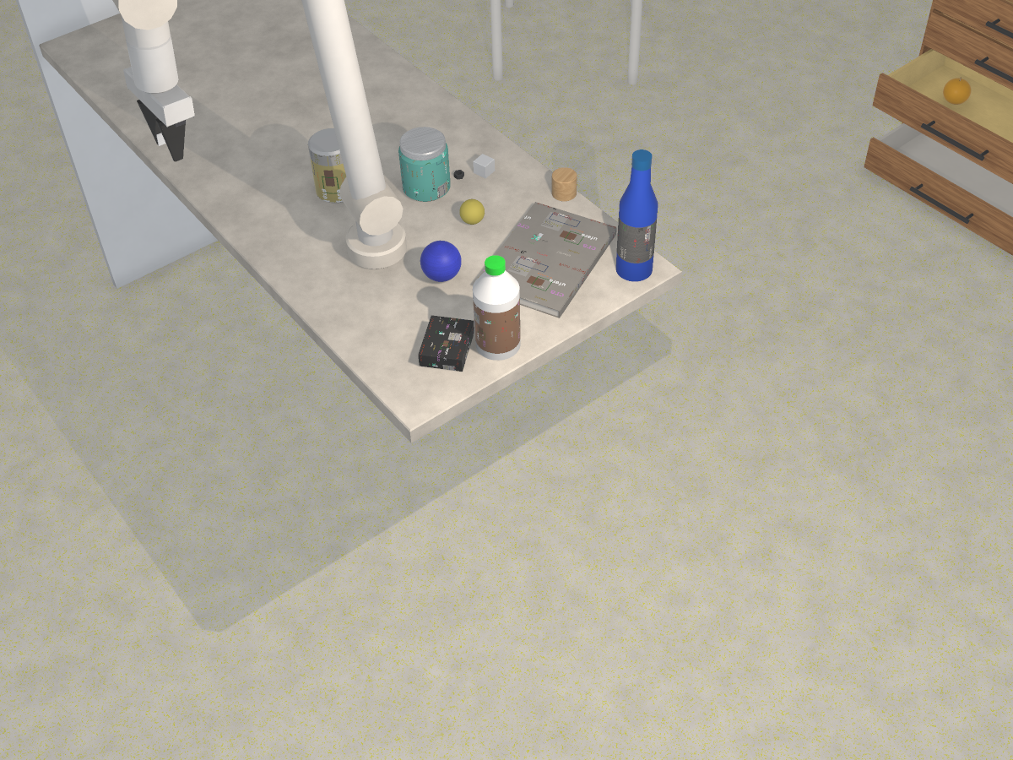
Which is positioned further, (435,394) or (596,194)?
(596,194)

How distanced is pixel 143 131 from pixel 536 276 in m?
0.839

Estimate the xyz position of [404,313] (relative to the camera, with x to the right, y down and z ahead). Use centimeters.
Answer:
(-16.2, -10.5, 203.1)

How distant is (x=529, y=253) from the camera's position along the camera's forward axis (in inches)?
82.51

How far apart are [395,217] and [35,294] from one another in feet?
4.564

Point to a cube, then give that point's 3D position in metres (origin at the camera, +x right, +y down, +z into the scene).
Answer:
[484,165], at (-0.039, -0.375, 2.236)

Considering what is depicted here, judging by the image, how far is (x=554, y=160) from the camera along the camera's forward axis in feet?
11.023

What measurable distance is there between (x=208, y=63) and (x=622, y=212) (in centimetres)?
100.1

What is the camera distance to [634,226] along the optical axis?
1984mm

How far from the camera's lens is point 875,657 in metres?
2.354

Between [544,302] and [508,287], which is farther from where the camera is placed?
[544,302]

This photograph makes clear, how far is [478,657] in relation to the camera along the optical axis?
7.784ft

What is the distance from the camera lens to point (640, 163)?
1.911 metres

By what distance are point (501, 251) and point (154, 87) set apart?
63.5cm

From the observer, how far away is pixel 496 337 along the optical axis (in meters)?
1.920

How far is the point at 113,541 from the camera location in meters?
2.568

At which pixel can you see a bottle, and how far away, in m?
(637, 222), 1.976 m

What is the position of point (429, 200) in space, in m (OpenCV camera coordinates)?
(-0.134, -0.310, 2.207)
